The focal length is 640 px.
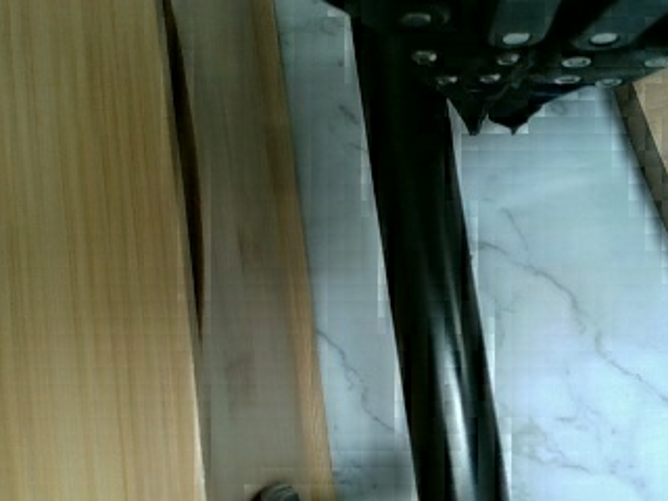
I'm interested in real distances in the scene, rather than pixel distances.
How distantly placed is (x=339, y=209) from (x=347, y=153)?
0.069 ft

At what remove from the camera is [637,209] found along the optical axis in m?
0.218

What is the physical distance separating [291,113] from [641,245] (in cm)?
13.3

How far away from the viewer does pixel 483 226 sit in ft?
0.741

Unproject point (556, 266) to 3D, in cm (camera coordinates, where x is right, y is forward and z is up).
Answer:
(7.7, 22.0, -0.5)

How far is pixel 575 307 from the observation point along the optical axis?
218 mm

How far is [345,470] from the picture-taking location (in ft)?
0.739

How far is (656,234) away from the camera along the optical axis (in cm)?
21.6

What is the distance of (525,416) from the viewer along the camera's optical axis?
0.217 m

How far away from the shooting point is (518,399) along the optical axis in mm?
218

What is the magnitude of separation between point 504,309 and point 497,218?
0.032 m

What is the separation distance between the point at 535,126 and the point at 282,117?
0.296 ft

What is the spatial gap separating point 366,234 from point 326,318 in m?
0.033

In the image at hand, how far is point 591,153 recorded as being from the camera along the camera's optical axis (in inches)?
8.73

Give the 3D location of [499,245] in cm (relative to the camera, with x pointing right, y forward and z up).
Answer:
(5.8, 22.4, 0.2)

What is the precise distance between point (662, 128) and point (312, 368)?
0.142m

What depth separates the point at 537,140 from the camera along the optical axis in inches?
8.86

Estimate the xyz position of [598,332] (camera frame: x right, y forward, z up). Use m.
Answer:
(0.090, 0.216, -0.028)
